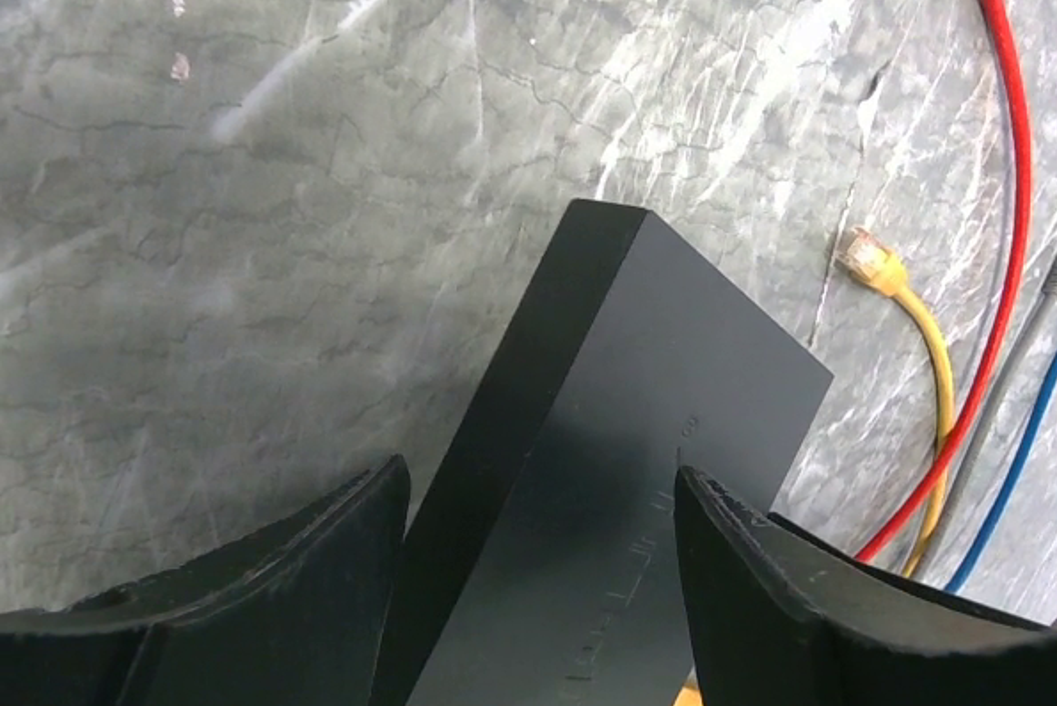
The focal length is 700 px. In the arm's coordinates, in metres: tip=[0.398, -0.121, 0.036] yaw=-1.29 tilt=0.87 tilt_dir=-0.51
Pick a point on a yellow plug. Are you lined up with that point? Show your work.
Yellow plug: pixel (874, 265)
Going straight down, the gripper lands at: (538, 478)
Offset right in the picture: about 0.150 m
Offset up in the picture: about 0.034 m
Picture right, in the arm's axes = (cos(yaw), sin(yaw)) = (cos(-1.29), sin(-1.29)) = (0.277, -0.961)
Picture up, in the arm's axes = (-sin(yaw), cos(yaw)) = (0.961, 0.277)
Move = offset right * picture right + offset up * picture up = 0.150 * (0.277, -0.961) + 0.034 * (0.961, 0.277) = (0.074, -0.135) m
Goal = tip + move = (0.398, -0.121) + (0.074, -0.135) = (0.472, -0.256) m
Distance to move = sqrt(0.074^2 + (-0.135)^2) = 0.154 m
Lined up (within 0.02 m)? 0.154 >= 0.02, so no
